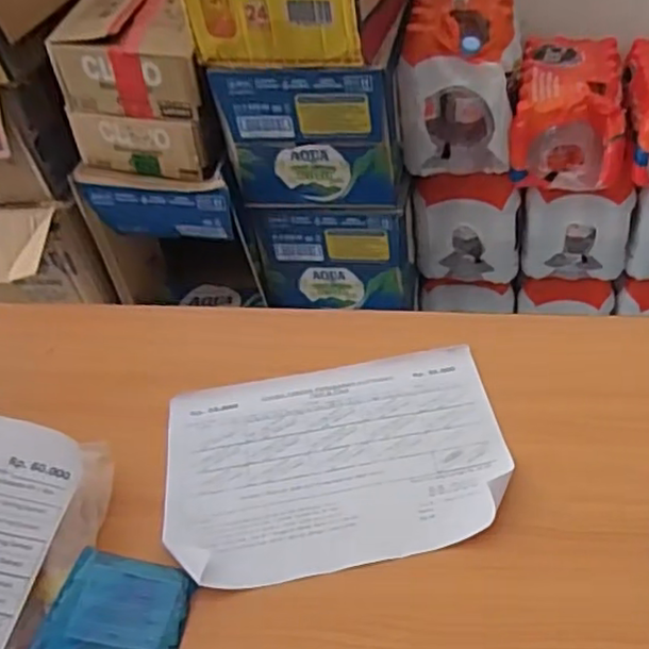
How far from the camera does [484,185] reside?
128.2 centimetres

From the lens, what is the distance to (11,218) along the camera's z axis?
4.602 ft

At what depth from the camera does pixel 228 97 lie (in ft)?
3.916

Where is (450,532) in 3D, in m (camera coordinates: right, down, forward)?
(0.075, 0.123, 0.376)

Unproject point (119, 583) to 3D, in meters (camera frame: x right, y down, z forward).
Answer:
(-0.107, 0.142, 0.370)

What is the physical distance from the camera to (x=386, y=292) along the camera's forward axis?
1.337 metres

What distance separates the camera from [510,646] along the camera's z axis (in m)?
0.334

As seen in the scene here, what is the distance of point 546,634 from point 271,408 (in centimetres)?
24.1

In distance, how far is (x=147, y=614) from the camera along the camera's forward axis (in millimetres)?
361

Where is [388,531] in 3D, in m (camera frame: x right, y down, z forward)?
(0.040, 0.124, 0.385)

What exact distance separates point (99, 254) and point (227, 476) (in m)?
1.072

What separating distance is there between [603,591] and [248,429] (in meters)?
0.253

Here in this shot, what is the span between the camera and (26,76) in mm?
1295

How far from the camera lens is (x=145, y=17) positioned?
1.294m

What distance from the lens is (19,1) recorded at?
4.146ft
